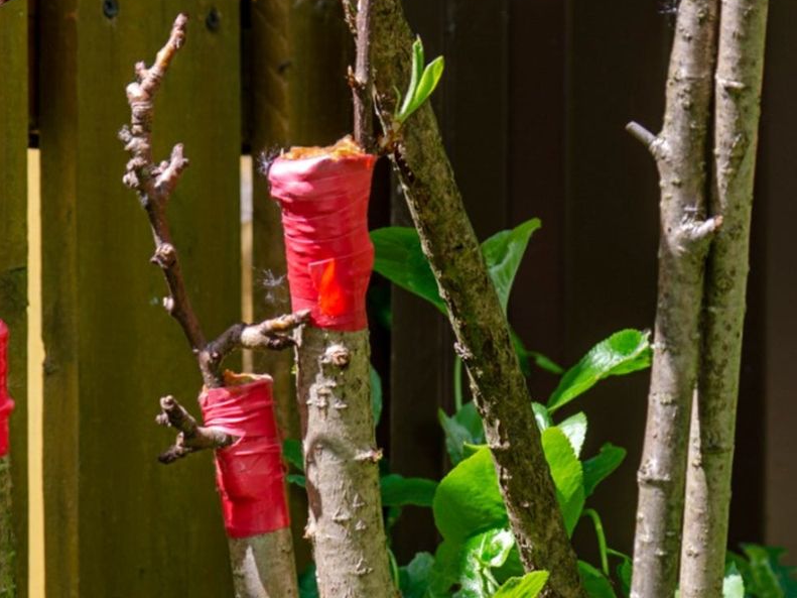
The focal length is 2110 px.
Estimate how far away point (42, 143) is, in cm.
118.7
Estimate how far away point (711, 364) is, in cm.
85.1
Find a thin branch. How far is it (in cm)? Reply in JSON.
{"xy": [161, 189], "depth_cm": 69.1}
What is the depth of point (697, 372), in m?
0.857
